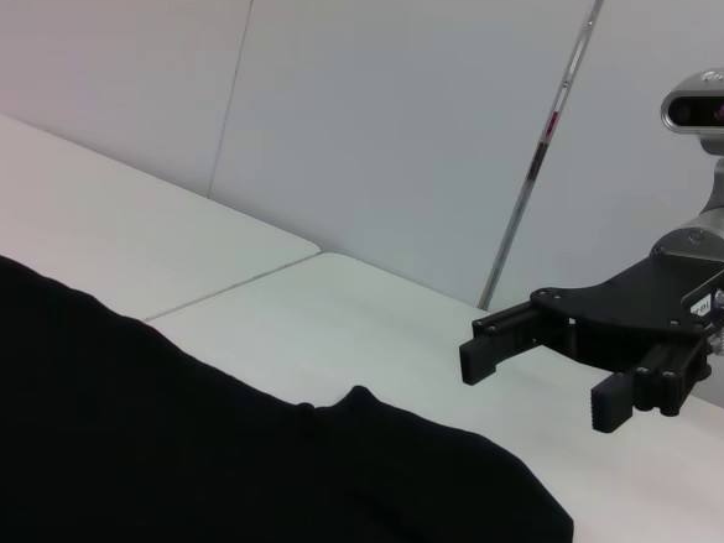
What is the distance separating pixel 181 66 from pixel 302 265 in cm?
30.0

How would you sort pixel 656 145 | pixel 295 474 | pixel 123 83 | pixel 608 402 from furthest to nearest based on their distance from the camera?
pixel 123 83, pixel 656 145, pixel 295 474, pixel 608 402

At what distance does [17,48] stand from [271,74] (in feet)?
1.242

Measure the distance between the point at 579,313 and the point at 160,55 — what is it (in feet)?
2.239

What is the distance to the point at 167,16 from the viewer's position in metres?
0.891

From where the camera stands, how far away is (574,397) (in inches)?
26.72

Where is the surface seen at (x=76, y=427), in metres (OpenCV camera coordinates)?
(-0.158, 0.087, 0.418)

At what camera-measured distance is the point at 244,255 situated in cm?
77.3

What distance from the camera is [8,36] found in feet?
3.253

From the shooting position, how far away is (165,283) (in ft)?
2.133

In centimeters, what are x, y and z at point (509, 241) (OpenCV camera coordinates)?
(15.7, -3.2, 80.7)

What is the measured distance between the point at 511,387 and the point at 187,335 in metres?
0.280

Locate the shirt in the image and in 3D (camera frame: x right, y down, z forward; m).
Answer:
(207, 465), at (-0.085, 0.107, 0.416)

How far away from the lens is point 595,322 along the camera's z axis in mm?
387

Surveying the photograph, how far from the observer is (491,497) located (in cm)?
45.7

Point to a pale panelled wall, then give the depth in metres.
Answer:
[390,120], 0.820 metres

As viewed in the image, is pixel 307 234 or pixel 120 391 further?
pixel 307 234

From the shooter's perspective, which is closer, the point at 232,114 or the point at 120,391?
the point at 120,391

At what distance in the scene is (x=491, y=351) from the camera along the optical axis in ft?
1.328
